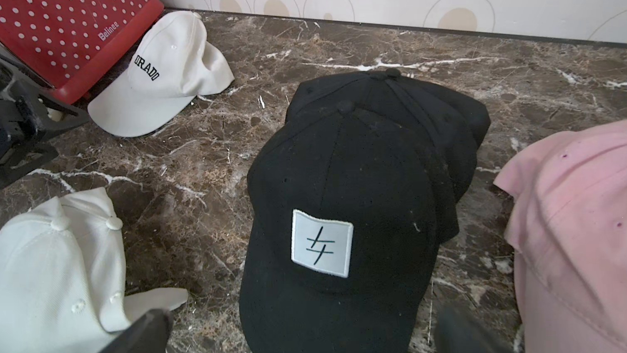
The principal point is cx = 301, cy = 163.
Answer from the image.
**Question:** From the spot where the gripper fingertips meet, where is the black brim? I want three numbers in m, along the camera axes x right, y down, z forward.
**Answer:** (0.018, 0.088, 0.137)

